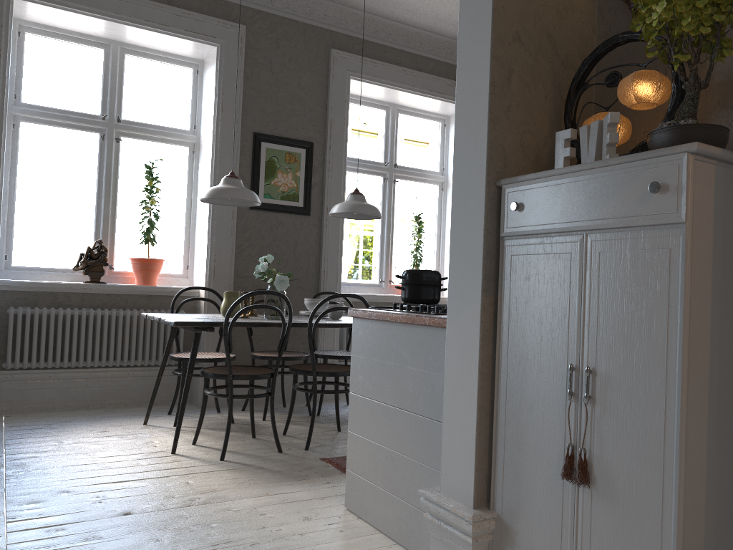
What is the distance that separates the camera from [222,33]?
4.88 meters

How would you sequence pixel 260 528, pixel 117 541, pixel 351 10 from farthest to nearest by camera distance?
1. pixel 351 10
2. pixel 260 528
3. pixel 117 541

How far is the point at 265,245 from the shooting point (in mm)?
5099

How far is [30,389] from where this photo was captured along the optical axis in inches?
173

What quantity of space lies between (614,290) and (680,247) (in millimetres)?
202

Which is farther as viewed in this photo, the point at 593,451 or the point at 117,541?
the point at 117,541

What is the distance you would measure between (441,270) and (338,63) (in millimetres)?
2265

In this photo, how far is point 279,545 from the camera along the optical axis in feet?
7.52

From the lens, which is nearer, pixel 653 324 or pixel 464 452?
pixel 653 324

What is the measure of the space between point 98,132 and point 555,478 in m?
4.41

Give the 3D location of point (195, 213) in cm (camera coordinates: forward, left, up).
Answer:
(517, 161, 50)

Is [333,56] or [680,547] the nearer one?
[680,547]

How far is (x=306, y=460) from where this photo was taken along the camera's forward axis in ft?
11.3

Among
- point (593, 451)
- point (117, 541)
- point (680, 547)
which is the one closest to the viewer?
point (680, 547)

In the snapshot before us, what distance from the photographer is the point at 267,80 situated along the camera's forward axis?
5.11 meters

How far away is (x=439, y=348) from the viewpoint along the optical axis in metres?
2.19

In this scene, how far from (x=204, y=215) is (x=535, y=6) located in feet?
11.5

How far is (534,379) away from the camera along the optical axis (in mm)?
1787

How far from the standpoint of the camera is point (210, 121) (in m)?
4.95

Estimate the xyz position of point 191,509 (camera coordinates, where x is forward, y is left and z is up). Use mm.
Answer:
(2618, 836, -968)

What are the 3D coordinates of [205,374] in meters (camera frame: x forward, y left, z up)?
(3.52, 1.05, -0.55)

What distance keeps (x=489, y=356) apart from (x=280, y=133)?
3.72 meters

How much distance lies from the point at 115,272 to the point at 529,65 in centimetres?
389
